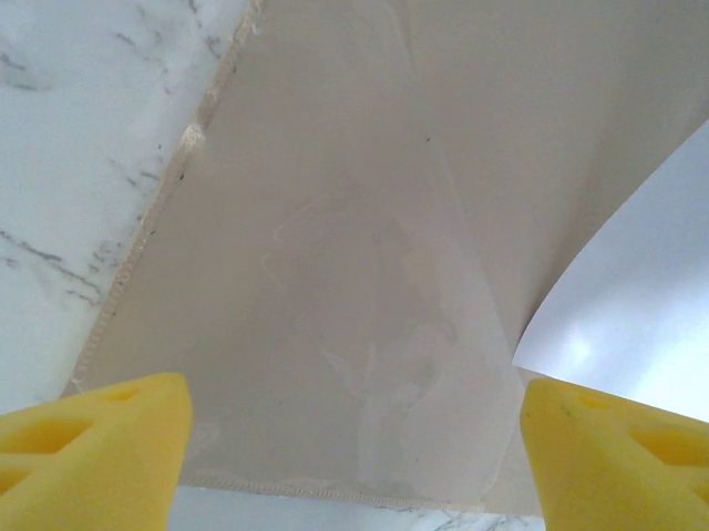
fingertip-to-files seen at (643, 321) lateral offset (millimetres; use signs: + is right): +170
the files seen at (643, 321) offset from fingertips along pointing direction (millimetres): 142
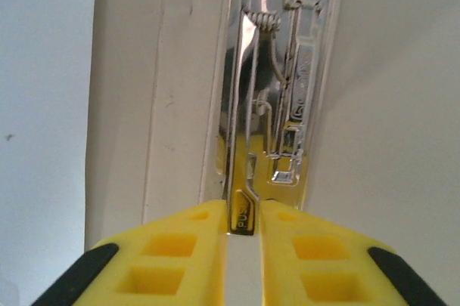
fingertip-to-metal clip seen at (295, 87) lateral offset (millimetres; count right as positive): +16
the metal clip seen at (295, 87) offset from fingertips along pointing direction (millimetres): 18
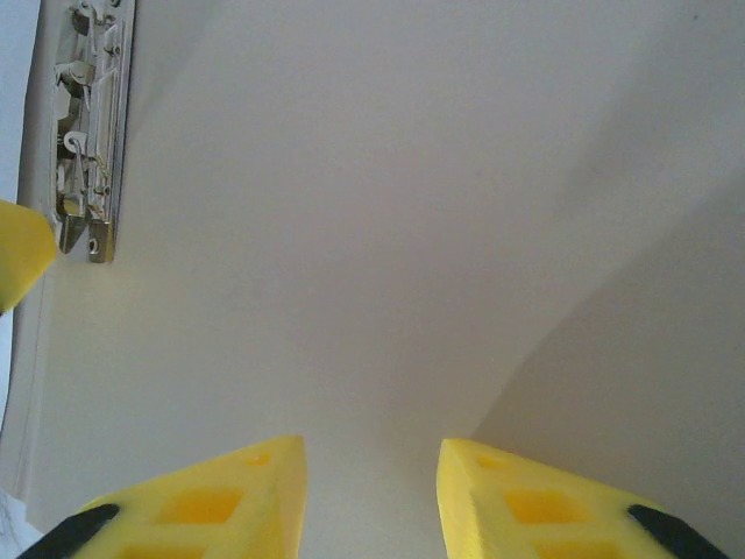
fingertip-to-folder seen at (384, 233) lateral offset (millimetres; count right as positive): +2
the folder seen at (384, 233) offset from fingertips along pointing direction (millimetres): 30
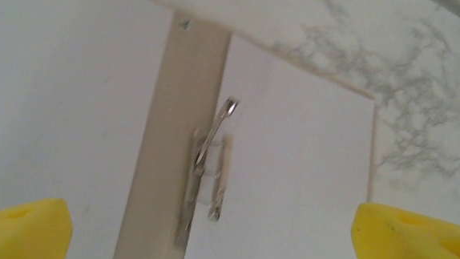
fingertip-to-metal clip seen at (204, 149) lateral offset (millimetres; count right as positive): -7
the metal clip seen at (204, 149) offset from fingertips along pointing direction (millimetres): 160
